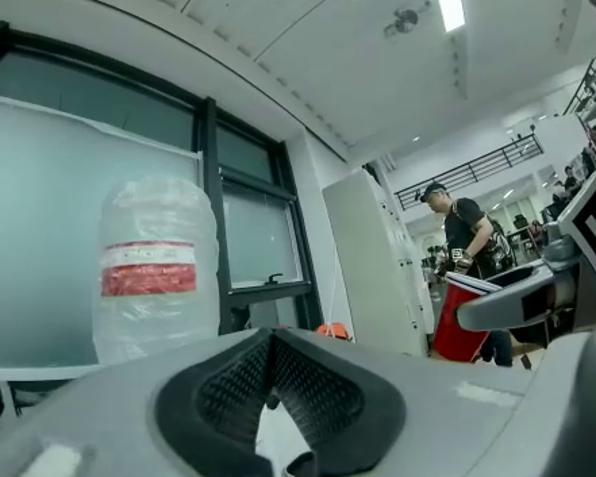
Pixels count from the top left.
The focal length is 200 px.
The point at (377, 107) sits 220 cm from the camera.
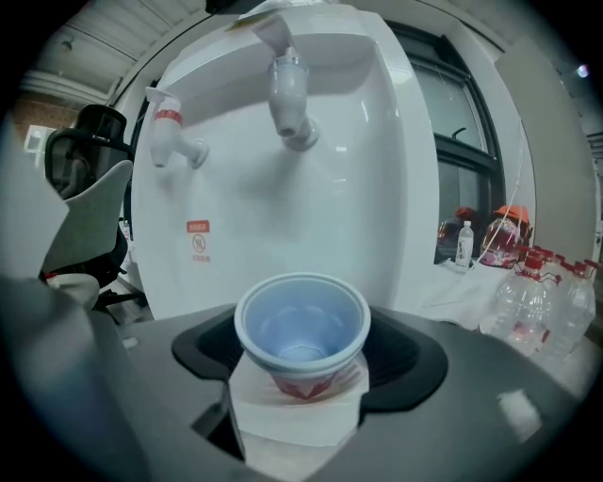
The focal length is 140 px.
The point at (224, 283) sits 12 cm from the camera.
